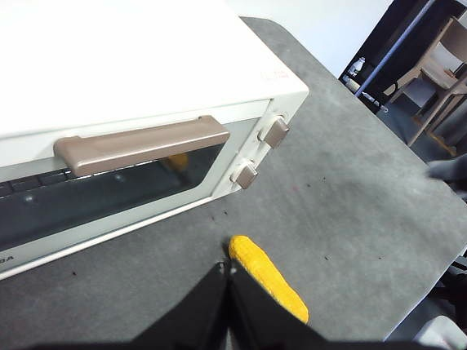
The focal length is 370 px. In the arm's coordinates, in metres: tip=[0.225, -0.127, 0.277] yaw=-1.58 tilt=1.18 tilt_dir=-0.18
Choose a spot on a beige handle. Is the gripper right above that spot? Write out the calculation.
Beige handle: at (87, 155)
Where the gripper would land: below the picture
Gap right in the picture ≈ -0.067 m
Gap up in the picture ≈ 0.116 m
Picture right, in the arm's axes = (cos(yaw), sin(yaw)) = (cos(-1.58), sin(-1.58)) = (-0.009, -1.000)
Picture up, in the arm's axes = (-sin(yaw), cos(yaw)) = (1.000, -0.009)
Move = gap right * picture right + gap up * picture up = -0.067 * (-0.009, -1.000) + 0.116 * (1.000, -0.009) = (0.117, 0.066) m
Goal = tip + move = (0.225, -0.127) + (0.117, 0.066) = (0.342, -0.061) m
Distance to move = sqrt(0.117^2 + 0.066^2) = 0.134 m
Lined up (within 0.02 m)? 0.134 >= 0.02, so no
